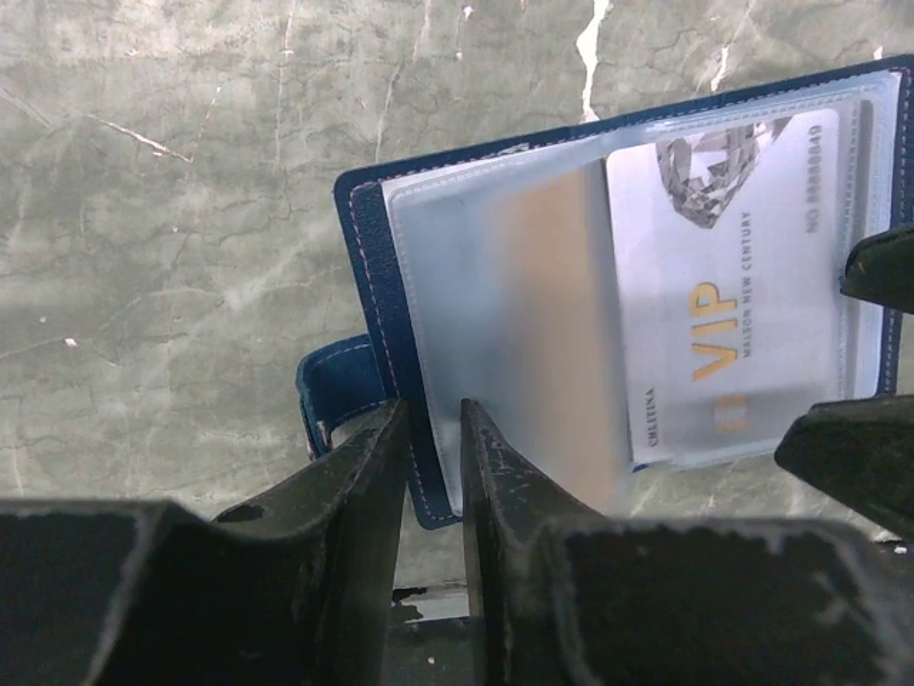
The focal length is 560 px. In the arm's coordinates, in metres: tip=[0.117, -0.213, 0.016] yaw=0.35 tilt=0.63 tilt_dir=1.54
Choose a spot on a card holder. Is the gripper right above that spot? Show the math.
Card holder: at (433, 229)
Going straight down, the gripper lands at: (459, 415)
Offset right in the image ≈ -0.007 m
Offset up in the image ≈ 0.050 m
Image right, in the arm's axes = (cos(yaw), sin(yaw)) = (cos(0.35), sin(0.35)) = (0.939, 0.343)
Image up, in the arm's axes = (-sin(yaw), cos(yaw)) = (-0.343, 0.939)
Move = offset right × image right + offset up × image up = -0.007 × (0.939, 0.343) + 0.050 × (-0.343, 0.939) = (-0.024, 0.045) m
Target = tip + move = (0.117, -0.213) + (-0.024, 0.045) = (0.093, -0.168) m
Distance to move = √((-0.024)² + 0.045²) = 0.051 m
Lined up (within 0.02 m)? 0.051 ≥ 0.02, so no
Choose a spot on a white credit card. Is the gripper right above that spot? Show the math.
White credit card: at (729, 222)
Going straight down, the gripper lands at: (459, 415)
Offset right in the image ≈ 0.063 m
Offset up in the image ≈ 0.051 m
Image right, in the arm's axes = (cos(yaw), sin(yaw)) = (cos(0.35), sin(0.35)) = (0.939, 0.343)
Image up, in the arm's axes = (-sin(yaw), cos(yaw)) = (-0.343, 0.939)
Move = offset right × image right + offset up × image up = 0.063 × (0.939, 0.343) + 0.051 × (-0.343, 0.939) = (0.042, 0.069) m
Target = tip + move = (0.117, -0.213) + (0.042, 0.069) = (0.159, -0.144) m
Distance to move = √(0.042² + 0.069²) = 0.081 m
Lined up (within 0.02 m)? 0.081 ≥ 0.02, so no
